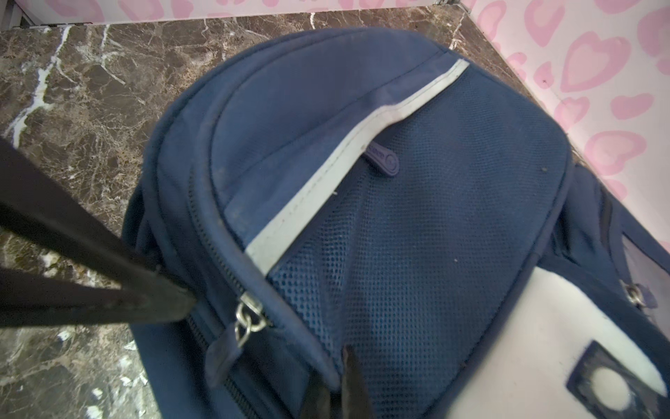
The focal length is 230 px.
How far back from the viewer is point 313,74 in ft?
0.376

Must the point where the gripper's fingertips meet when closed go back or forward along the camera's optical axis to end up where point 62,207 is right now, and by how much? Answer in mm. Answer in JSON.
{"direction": "back", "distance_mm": 31}

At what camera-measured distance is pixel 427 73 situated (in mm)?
171

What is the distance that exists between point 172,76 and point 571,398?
1.387ft

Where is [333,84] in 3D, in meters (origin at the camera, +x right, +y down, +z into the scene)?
(0.001, -0.061, 0.122)

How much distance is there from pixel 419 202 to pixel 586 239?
0.429 feet

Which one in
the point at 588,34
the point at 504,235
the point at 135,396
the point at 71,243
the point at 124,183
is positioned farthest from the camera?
the point at 588,34

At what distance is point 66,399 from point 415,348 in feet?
0.797

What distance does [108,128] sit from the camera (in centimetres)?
25.1

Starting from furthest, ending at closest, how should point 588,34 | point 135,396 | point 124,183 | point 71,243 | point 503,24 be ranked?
1. point 503,24
2. point 588,34
3. point 124,183
4. point 135,396
5. point 71,243

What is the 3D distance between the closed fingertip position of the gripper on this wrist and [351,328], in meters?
0.010

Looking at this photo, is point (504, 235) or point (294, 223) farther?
point (504, 235)

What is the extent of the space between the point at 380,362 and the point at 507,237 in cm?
10.9

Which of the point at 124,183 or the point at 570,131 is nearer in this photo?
the point at 124,183

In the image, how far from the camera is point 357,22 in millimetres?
386

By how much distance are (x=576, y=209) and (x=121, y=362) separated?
35.7cm

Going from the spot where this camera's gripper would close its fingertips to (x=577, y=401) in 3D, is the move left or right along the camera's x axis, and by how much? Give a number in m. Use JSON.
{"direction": "right", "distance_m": 0.105}

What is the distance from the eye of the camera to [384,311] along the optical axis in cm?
10.5

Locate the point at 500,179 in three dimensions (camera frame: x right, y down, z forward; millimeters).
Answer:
(113, -19, 158)

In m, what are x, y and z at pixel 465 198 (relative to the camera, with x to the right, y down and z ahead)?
(0.084, -0.006, 0.148)

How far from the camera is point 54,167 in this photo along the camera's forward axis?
22.7 centimetres

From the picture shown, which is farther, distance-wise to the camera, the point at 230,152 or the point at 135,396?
the point at 135,396

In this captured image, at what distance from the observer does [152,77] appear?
285mm

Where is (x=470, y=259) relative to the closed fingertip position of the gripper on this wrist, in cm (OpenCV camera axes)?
(7.9, -2.4, 3.9)

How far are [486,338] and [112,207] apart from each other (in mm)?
308

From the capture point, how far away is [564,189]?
159 millimetres

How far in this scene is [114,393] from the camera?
0.558 ft
